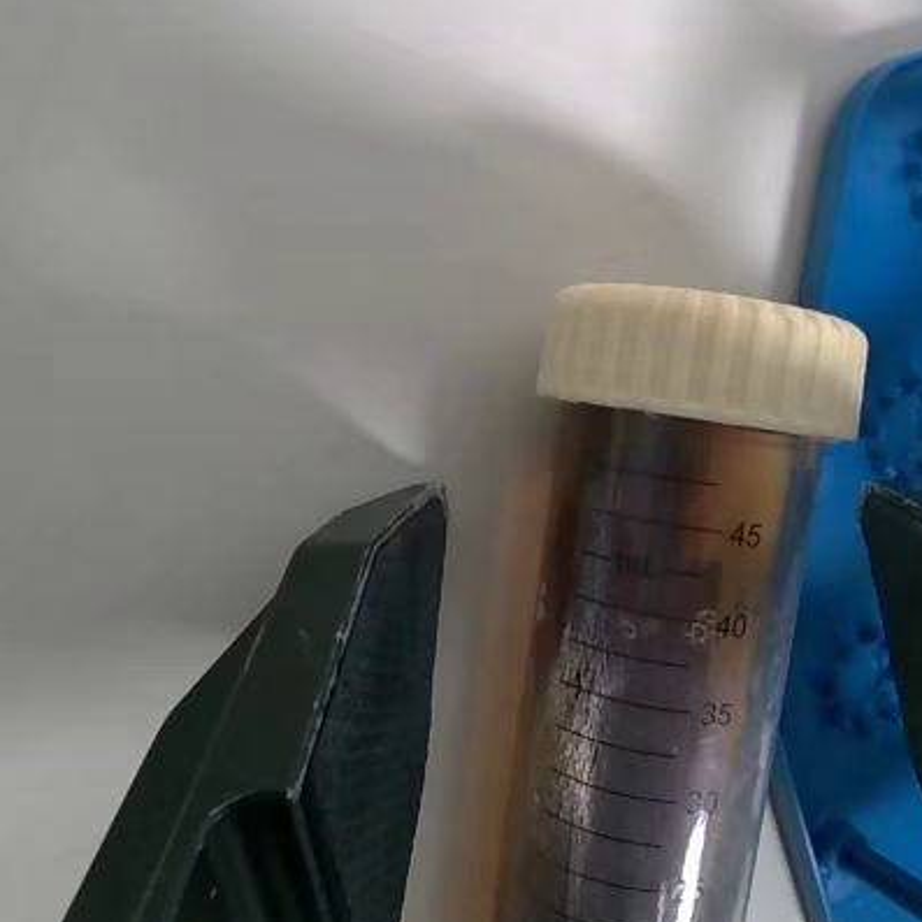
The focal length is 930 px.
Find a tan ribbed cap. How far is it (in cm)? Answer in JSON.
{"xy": [670, 351], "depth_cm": 9.3}
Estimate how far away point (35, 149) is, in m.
0.087
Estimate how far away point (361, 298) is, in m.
0.103
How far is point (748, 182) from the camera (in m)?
0.129
